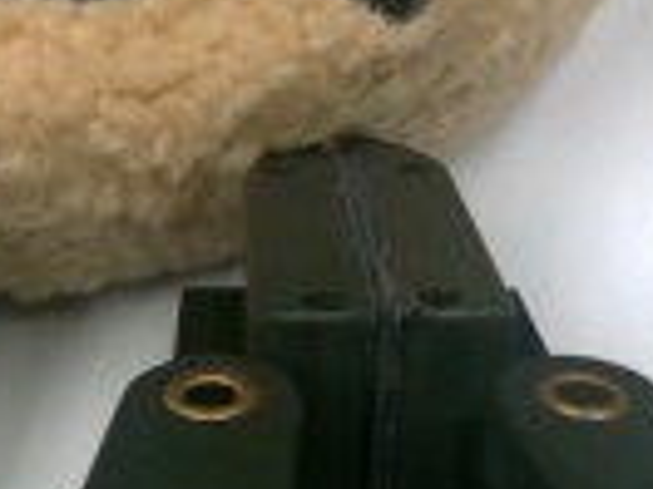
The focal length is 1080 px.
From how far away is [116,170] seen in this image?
101mm

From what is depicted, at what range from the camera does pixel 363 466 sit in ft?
0.27

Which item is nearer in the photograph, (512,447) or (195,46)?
(512,447)

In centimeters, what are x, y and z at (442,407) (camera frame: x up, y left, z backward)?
(-1.2, -0.9, -8.1)

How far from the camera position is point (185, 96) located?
9.7 cm

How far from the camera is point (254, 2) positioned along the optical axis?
3.91 inches

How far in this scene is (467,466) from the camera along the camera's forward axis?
8.1cm

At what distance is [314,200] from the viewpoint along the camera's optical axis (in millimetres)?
94

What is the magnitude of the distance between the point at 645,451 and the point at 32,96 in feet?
0.21

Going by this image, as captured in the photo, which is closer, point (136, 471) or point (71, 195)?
point (136, 471)

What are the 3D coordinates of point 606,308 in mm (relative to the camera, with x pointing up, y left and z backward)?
(-7, -29, -115)

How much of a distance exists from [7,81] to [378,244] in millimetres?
41

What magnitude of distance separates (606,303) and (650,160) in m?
0.02

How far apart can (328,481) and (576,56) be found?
6.9cm

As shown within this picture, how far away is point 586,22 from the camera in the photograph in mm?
125

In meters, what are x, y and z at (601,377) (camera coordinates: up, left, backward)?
(-0.010, -0.019, -0.077)

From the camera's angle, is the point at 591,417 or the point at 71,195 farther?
the point at 71,195

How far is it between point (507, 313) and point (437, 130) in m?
0.03

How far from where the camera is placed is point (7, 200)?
0.10m

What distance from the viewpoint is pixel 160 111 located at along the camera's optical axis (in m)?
0.10

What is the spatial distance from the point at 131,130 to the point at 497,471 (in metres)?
0.05
